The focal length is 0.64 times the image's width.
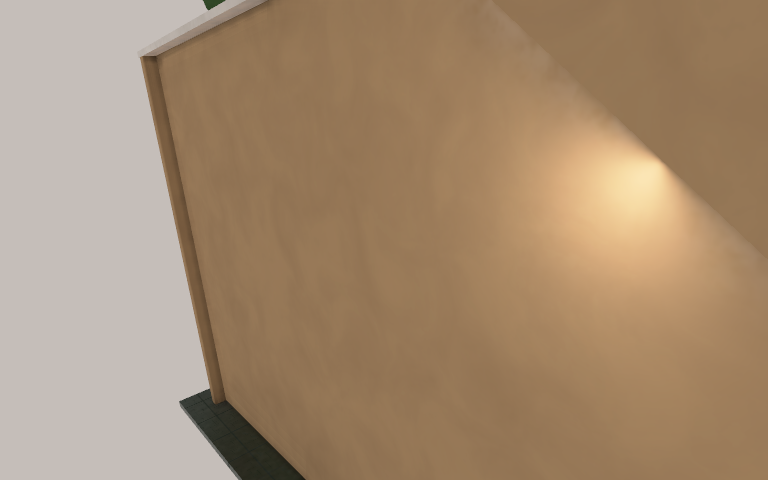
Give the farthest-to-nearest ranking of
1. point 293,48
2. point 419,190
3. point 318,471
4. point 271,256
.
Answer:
point 318,471 > point 271,256 > point 293,48 > point 419,190

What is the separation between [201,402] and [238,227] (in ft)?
6.270

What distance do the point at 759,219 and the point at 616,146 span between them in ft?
1.007

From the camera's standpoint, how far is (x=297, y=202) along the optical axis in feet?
7.610

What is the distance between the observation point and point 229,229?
10.133ft

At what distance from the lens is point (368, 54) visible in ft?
5.514

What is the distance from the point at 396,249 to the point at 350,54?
0.713m

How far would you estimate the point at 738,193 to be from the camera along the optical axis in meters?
0.948

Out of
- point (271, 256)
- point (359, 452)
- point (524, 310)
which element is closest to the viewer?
point (524, 310)

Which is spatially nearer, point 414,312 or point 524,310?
point 524,310

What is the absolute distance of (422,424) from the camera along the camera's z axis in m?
1.958

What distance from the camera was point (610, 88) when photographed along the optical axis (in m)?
1.086

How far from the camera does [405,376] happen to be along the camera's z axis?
1.970 metres

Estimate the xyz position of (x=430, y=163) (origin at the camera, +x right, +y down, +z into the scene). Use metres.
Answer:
(0.148, -0.243, 1.575)

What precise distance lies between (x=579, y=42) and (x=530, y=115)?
20.3 centimetres

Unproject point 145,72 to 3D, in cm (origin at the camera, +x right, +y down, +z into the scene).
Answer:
(-161.6, -113.5, 336.0)

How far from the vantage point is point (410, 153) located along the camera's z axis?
5.368 feet

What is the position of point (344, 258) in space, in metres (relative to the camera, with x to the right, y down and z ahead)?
(-0.168, 0.079, 2.114)

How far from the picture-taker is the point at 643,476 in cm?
125.2

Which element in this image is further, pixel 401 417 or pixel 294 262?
pixel 294 262

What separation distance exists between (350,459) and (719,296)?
2.015 metres

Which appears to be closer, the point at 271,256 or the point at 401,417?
the point at 401,417

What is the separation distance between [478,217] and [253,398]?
8.713ft
